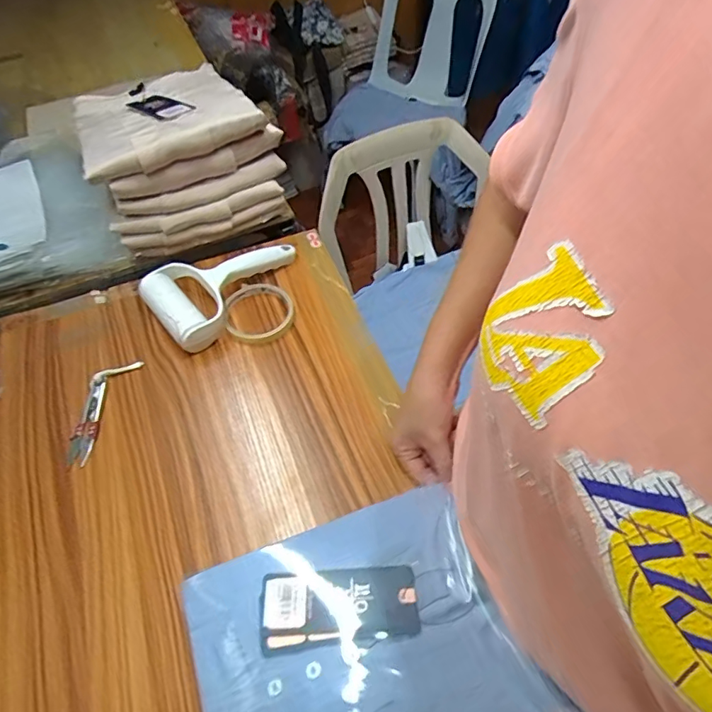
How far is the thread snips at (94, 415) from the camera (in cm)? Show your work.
Edges: (134, 362), (72, 465)
Physical size ≈ 12.9 cm
Size in the image = √((134 − 72)² + (465 − 362)²) = 120 px
Focal length ≈ 490 px
Depth = focal length × physical size / size in the image = 490 × 12.9 / 120 = 52.7 cm
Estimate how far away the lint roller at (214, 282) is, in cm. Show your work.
Edges: (287, 244), (182, 349)
Physical size ≈ 18.1 cm
Size in the image = √((287 − 182)² + (349 − 244)²) = 148 px
Depth = focal length × physical size / size in the image = 490 × 18.1 / 148 = 59.9 cm
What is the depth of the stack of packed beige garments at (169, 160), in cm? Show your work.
Edges: (89, 182), (283, 132)
Physical size ≈ 26.3 cm
Size in the image = √((283 − 89)² + (182 − 132)²) = 200 px
Depth = focal length × physical size / size in the image = 490 × 26.3 / 200 = 64.4 cm
